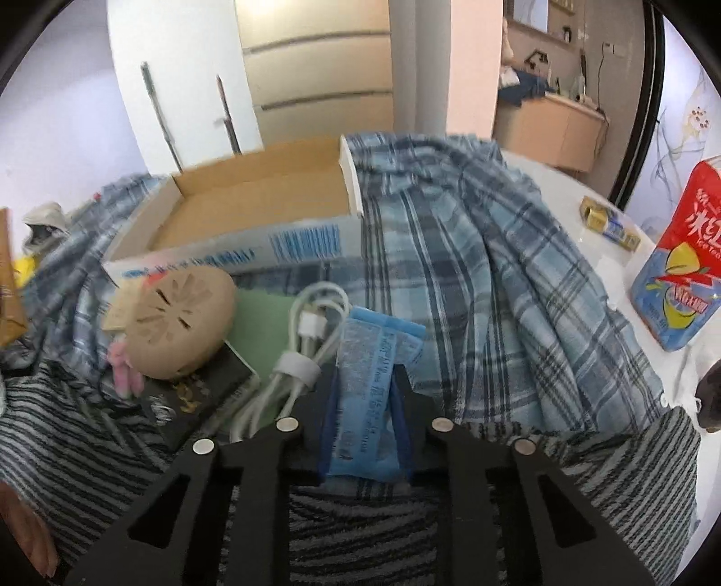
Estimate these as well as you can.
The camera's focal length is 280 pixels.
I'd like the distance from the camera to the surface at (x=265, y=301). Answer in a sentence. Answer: The estimated depth of the surface at (x=265, y=301) from the camera is 17.5 centimeters.
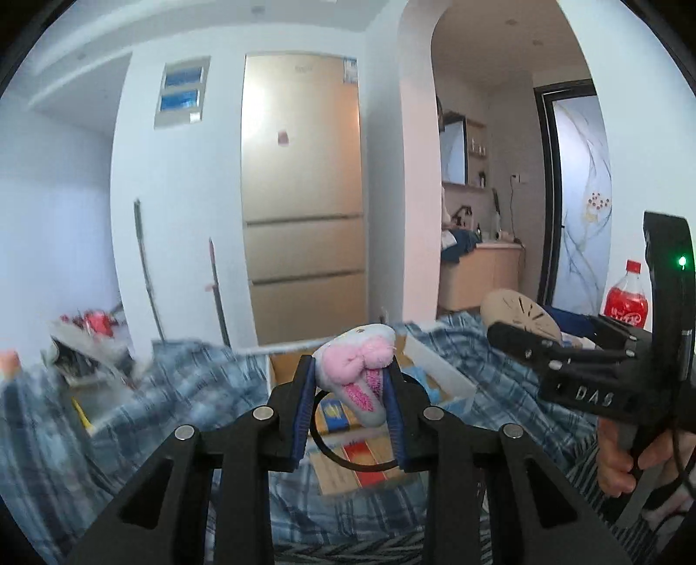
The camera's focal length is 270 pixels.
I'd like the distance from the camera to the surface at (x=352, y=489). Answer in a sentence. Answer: The estimated depth of the surface at (x=352, y=489) from the camera is 18.6 centimeters.
